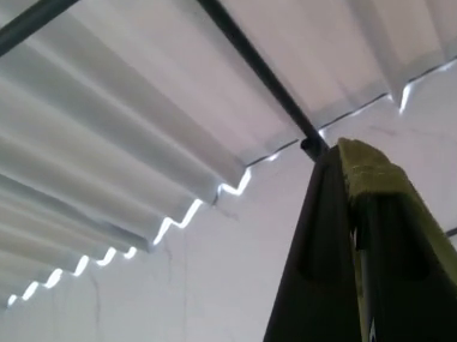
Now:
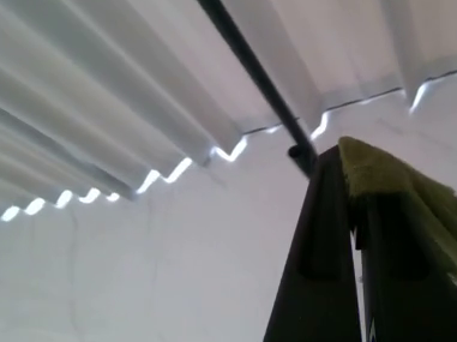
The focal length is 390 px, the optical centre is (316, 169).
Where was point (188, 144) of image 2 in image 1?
[196, 185]
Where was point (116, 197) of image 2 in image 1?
[134, 252]
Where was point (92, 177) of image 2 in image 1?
[109, 235]
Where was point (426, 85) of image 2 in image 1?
[409, 86]
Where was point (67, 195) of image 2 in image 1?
[84, 260]
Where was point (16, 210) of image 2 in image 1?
[35, 286]
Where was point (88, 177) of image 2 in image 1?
[104, 236]
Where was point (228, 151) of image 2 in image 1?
[235, 186]
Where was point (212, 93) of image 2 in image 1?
[211, 131]
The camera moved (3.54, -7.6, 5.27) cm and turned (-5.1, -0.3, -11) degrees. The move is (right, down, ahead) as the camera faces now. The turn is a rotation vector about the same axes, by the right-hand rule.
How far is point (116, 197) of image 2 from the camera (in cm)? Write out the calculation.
Same point in image 1: (134, 252)
Lens distortion: small
Corrected for the turn = (134, 252) rotated by (5.1, 0.3, 11) degrees = (129, 181)
Parallax in y = 181 - 197 = -16 px
Pixels from centre = 181 - 169 = 12 px
Depth = (focal length * move down - pixels from centre * move ahead) / parallax = (390 * (-7.6) - 12 * 5.27) / (-16) = (-2964 - 63.24) / (-16) = -3027.24 / (-16) = 189.2 cm
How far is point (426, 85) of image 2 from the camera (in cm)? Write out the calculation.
Same point in image 1: (409, 86)
Lens distortion: small
Corrected for the turn = (409, 86) rotated by (5.1, 0.3, 11) degrees = (431, 69)
Parallax in y = 69 - 85 = -16 px
Pixels from centre = 69 - 169 = -100 px
Depth = (focal length * move down - pixels from centre * move ahead) / parallax = (390 * (-7.6) - (-100) * 5.27) / (-16) = (-2964 - (-527)) / (-16) = -2437 / (-16) = 152.3 cm
